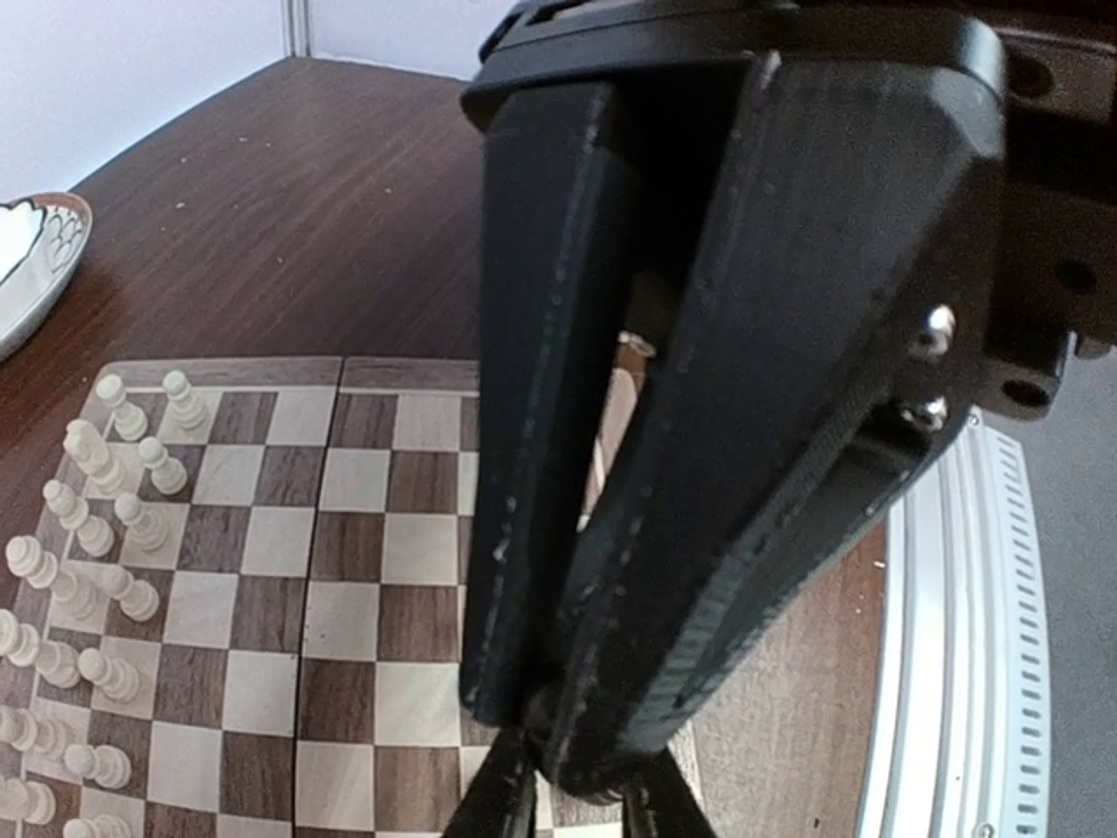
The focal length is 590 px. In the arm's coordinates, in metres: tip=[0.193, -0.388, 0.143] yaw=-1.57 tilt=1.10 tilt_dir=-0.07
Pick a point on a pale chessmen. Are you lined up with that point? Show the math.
Pale chessmen: at (130, 419)
Going straight down, the gripper lands at: (580, 741)
Gap right in the picture ≈ -0.197 m
Gap up in the picture ≈ 0.122 m
Picture right, in the arm's axes = (cos(yaw), sin(yaw)) = (cos(-1.57), sin(-1.57)) = (0.001, -1.000)
Picture up, in the arm's axes = (-sin(yaw), cos(yaw)) = (1.000, 0.001)
Move = gap right * picture right + gap up * picture up = -0.197 * (0.001, -1.000) + 0.122 * (1.000, 0.001) = (0.122, 0.197) m
Goal = tip + move = (0.193, -0.388) + (0.122, 0.197) = (0.315, -0.191) m
Length of the move = sqrt(0.122^2 + 0.197^2) = 0.232 m
Lined up (within 0.02 m)? 0.232 >= 0.02, so no
